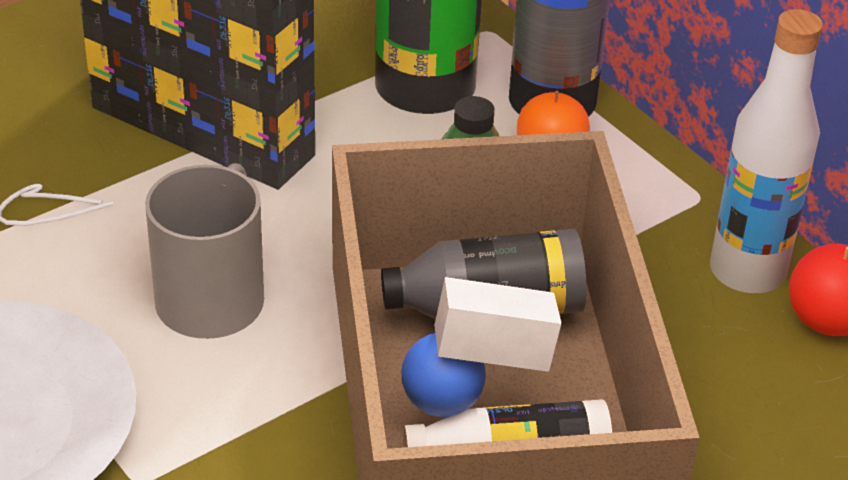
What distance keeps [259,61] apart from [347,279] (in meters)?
0.232

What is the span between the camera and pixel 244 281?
50.42 inches

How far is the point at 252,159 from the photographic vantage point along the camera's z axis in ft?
4.664

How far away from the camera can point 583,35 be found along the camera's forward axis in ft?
4.730

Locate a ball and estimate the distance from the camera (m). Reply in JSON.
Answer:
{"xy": [440, 380], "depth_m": 1.167}

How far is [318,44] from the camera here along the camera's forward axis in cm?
157.7

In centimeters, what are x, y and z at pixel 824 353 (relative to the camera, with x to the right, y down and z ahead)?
(29.6, 8.4, 131.2)

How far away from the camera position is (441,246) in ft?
4.172

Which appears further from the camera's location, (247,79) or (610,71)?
(610,71)

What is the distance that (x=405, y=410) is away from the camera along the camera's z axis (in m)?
1.252

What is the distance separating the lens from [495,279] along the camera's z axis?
125.9 centimetres

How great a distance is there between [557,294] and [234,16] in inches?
12.70

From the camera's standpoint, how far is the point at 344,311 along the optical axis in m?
1.251

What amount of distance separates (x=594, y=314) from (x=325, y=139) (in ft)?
0.958

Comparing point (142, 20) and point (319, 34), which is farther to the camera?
point (319, 34)

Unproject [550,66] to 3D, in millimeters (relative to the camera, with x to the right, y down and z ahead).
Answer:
(104, -143, 1460)

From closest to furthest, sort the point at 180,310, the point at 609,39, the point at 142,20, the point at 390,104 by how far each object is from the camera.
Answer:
the point at 180,310
the point at 142,20
the point at 390,104
the point at 609,39

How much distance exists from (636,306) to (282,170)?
35.6 centimetres
